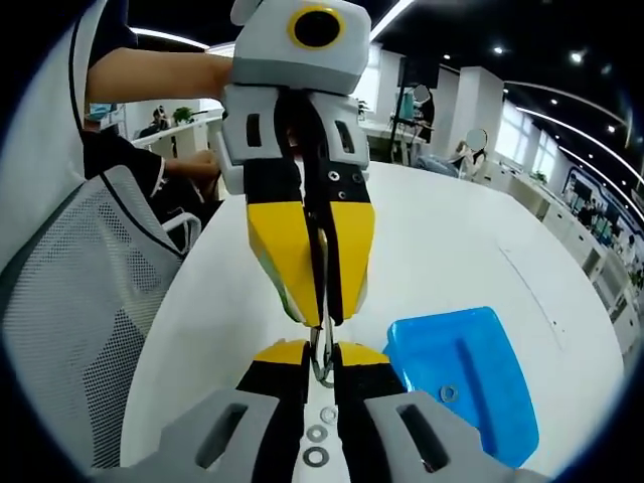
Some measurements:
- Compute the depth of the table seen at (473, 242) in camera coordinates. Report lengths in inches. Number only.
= 13.7
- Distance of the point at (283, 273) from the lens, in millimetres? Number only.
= 72
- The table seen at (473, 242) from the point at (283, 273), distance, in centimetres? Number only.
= 41.6
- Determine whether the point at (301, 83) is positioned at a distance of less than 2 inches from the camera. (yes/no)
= No.
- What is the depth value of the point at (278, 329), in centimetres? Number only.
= 18.7
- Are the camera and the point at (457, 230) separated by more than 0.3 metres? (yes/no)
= Yes.
